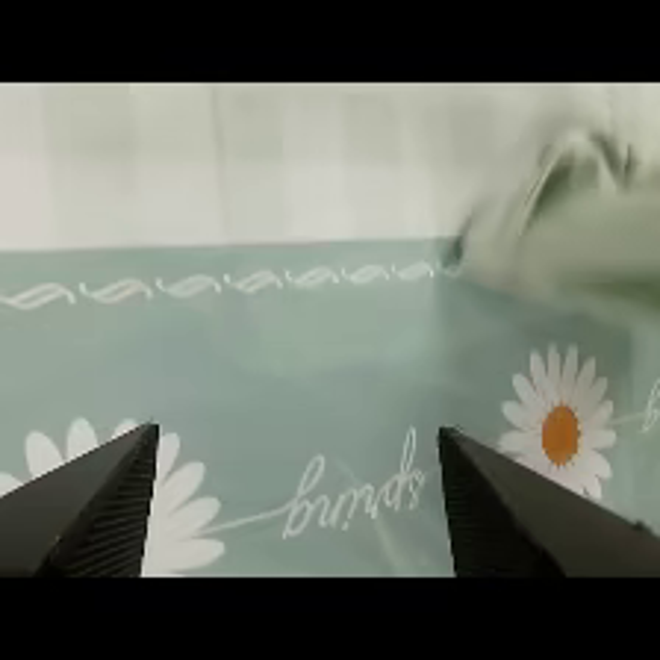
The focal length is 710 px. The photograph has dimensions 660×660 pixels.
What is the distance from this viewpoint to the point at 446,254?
1.391 feet

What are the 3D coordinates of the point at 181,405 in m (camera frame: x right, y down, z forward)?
(-0.059, 0.030, 0.333)

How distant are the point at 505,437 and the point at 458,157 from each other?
0.580 feet

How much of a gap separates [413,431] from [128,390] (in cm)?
17.0

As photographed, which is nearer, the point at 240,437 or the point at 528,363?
the point at 240,437

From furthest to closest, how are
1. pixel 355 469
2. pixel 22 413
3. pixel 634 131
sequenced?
pixel 634 131 > pixel 355 469 > pixel 22 413

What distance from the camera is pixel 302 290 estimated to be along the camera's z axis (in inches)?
14.52

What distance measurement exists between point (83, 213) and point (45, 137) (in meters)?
0.035

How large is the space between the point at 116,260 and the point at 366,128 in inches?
6.38

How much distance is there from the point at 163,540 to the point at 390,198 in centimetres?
22.0

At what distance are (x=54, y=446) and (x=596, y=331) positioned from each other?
0.373 m

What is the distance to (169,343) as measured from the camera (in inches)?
12.99

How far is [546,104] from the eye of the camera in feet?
1.546

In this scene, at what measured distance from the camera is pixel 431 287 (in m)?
0.417

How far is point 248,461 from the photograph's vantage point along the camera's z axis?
352mm

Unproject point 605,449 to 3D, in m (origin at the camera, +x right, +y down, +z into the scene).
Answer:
(0.212, 0.077, 0.503)

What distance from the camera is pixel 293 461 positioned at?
0.365 meters

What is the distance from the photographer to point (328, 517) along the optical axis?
376mm

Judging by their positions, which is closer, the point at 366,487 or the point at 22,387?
the point at 22,387

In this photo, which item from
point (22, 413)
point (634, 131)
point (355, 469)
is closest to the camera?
point (22, 413)

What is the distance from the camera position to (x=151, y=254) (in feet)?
1.068

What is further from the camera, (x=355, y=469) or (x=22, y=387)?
(x=355, y=469)

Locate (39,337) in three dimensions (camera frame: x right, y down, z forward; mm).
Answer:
(-113, -2, 299)
